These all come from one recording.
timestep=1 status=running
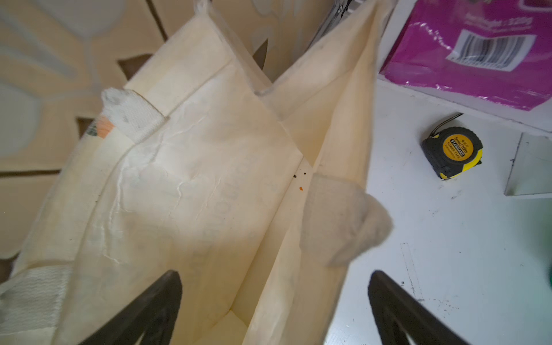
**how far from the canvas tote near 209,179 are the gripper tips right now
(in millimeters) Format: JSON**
{"estimate_mm": 171}

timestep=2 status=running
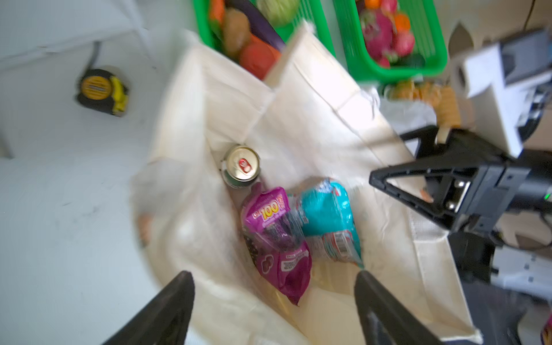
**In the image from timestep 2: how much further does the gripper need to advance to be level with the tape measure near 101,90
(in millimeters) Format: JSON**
{"estimate_mm": 313}

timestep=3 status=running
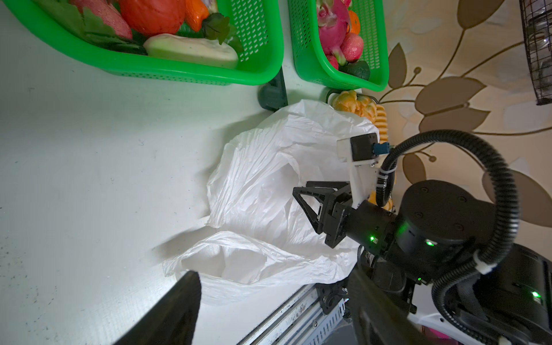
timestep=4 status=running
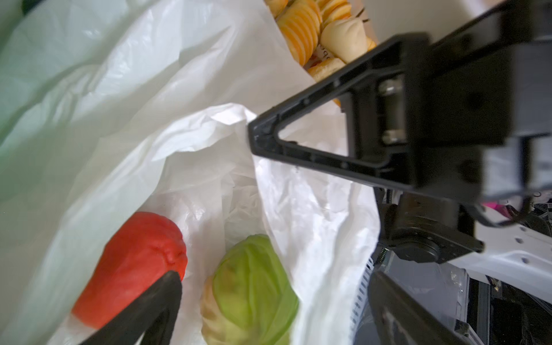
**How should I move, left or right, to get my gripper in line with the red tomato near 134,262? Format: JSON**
{"estimate": "left"}

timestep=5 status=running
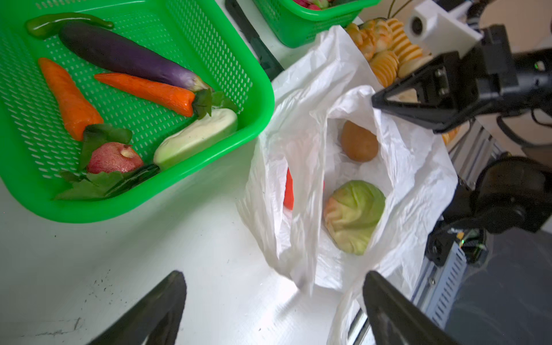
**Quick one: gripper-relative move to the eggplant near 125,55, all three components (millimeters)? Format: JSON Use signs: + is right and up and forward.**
{"right_mm": -208, "up_mm": 104, "forward_mm": 251}

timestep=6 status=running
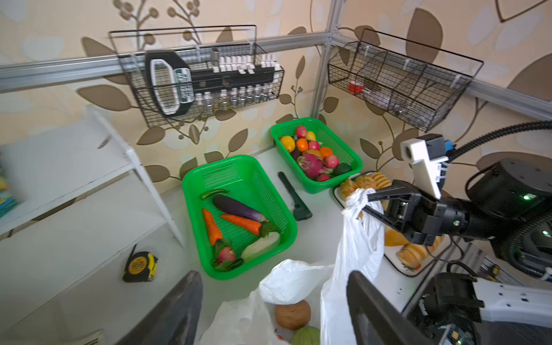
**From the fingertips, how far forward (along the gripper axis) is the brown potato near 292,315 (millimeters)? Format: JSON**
{"estimate_mm": 196}

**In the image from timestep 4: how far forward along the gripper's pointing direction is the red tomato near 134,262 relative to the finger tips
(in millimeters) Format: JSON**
{"estimate_mm": 27}

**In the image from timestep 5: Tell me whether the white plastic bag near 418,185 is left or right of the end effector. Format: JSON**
{"estimate": "right"}

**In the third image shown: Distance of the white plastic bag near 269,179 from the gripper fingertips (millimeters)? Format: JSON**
{"estimate_mm": 266}

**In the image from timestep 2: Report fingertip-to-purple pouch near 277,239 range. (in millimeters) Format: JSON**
{"estimate_mm": 209}

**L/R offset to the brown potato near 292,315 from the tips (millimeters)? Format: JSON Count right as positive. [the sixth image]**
{"right_mm": 42}

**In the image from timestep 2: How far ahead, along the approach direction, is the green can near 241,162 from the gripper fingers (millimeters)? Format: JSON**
{"estimate_mm": 221}

